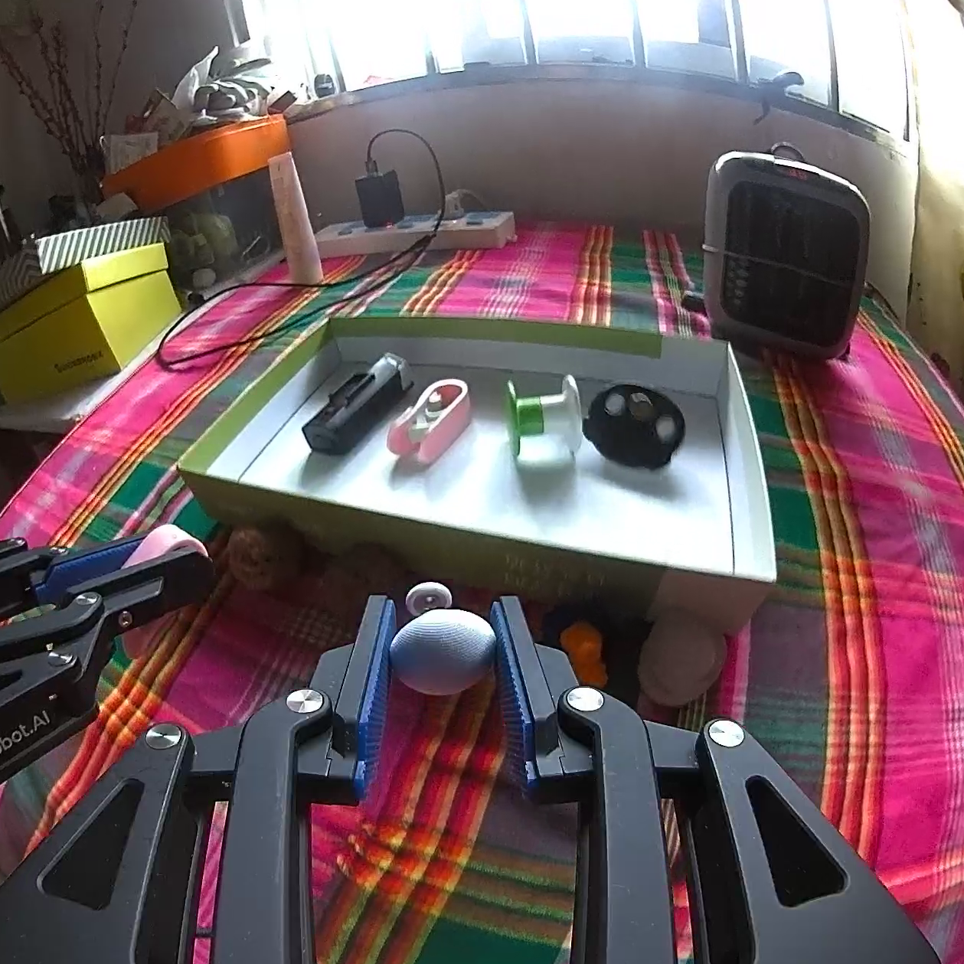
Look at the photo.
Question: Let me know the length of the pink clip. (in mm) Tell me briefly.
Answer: 46 mm end to end.

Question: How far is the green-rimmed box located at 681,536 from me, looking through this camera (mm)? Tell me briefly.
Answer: Depth: 170 mm.

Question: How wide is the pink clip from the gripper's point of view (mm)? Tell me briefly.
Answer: 26 mm, roughly.

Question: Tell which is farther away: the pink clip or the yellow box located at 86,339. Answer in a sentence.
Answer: The yellow box, it's more distant.

